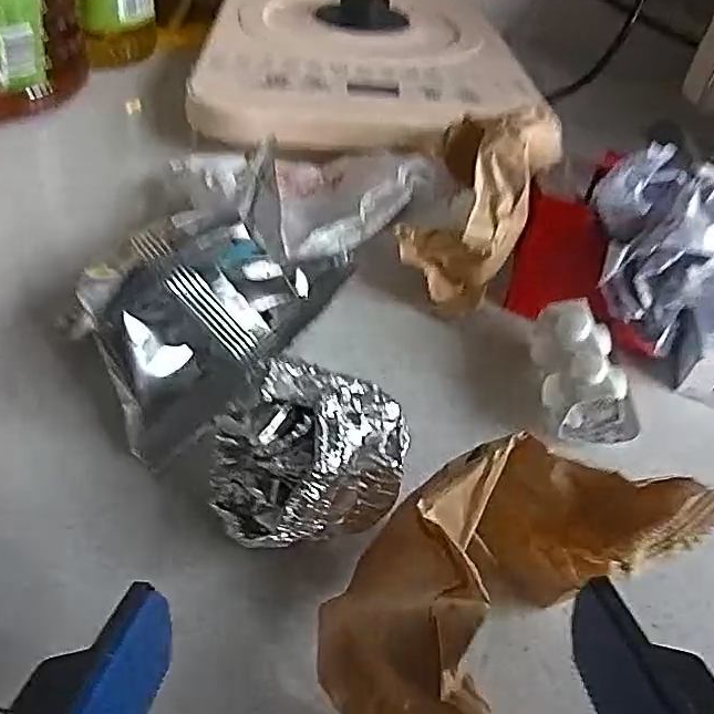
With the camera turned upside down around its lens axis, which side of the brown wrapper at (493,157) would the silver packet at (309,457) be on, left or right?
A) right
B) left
A)
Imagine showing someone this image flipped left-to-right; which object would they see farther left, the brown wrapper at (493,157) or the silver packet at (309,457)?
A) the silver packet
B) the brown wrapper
B)
